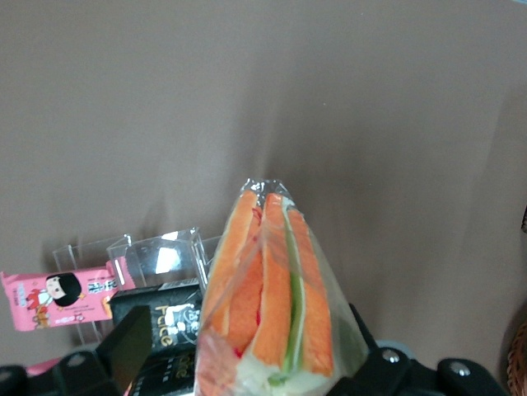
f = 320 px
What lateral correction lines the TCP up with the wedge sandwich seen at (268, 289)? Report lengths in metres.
0.010 metres to the right.
